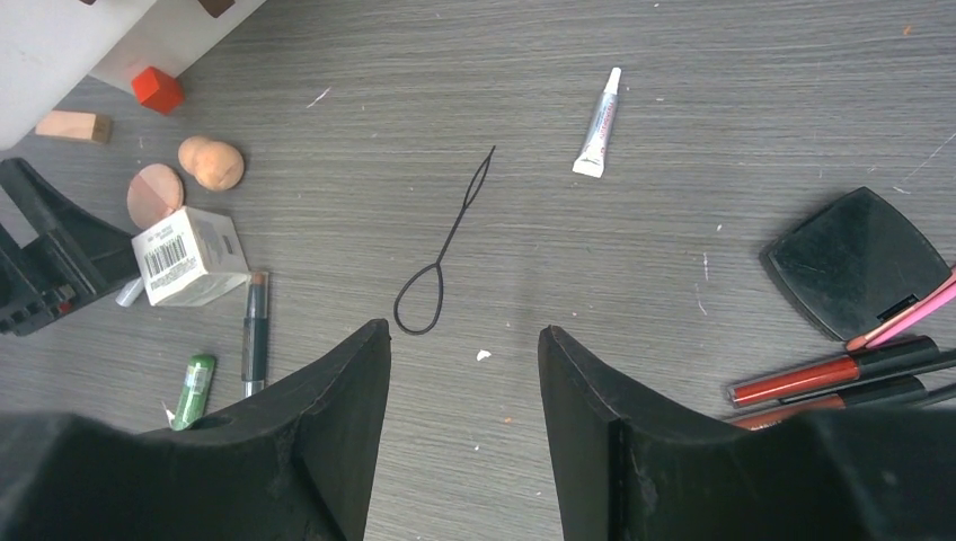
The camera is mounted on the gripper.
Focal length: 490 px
Comparing the white tube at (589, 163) and the lip crayon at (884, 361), the object at the greater distance from the gripper's fingertips is the lip crayon.
The way the black compact must go, vertically in the frame, to land at the lip crayon is down.
Moving the white tube over to the black compact requires a horizontal shift in the frame to the right.
